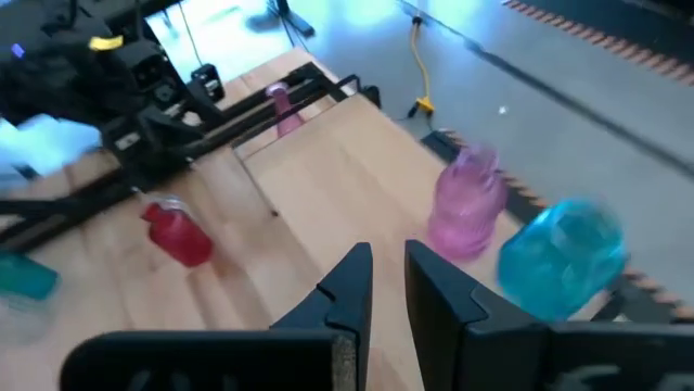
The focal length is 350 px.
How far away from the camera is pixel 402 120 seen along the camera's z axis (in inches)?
72.29

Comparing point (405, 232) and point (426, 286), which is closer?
point (426, 286)

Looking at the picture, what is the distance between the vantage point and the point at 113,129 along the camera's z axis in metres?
0.409

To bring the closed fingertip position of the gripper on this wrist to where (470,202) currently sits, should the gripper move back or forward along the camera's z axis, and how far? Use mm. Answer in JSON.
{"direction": "forward", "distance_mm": 181}

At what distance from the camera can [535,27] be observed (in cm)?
214.5

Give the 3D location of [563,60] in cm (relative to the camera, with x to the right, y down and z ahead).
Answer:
(117.1, -75.8, 195.0)

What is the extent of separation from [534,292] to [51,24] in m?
0.586

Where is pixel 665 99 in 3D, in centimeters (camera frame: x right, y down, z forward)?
(151.8, -47.1, 169.9)

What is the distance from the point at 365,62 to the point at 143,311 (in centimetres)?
194.6

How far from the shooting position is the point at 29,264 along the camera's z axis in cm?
53.8

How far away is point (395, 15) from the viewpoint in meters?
2.411

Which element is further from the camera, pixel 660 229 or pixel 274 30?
pixel 274 30

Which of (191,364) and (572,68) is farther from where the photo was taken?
(572,68)

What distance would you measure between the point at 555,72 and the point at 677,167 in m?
0.743

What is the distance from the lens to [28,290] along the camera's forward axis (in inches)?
20.81

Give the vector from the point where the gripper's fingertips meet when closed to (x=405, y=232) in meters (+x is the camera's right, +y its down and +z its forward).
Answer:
(0.046, 0.022, 0.280)

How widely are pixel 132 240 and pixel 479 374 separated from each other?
2.240 ft

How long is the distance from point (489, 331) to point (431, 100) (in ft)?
6.405

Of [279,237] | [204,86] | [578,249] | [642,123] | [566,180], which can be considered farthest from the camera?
[642,123]

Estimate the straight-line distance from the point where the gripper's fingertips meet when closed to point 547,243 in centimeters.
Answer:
19.7

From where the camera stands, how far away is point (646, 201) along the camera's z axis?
56.21 inches

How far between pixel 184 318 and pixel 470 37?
2.242 meters

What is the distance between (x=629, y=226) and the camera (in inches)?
54.25

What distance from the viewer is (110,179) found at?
66.2 centimetres

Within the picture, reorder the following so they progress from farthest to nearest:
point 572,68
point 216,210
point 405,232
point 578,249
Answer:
point 572,68
point 216,210
point 405,232
point 578,249

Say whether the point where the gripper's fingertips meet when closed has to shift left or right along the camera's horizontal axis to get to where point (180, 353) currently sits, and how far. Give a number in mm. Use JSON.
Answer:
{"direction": "left", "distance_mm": 28}

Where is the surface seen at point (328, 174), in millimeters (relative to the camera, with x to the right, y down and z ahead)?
(-33, -28, 447)
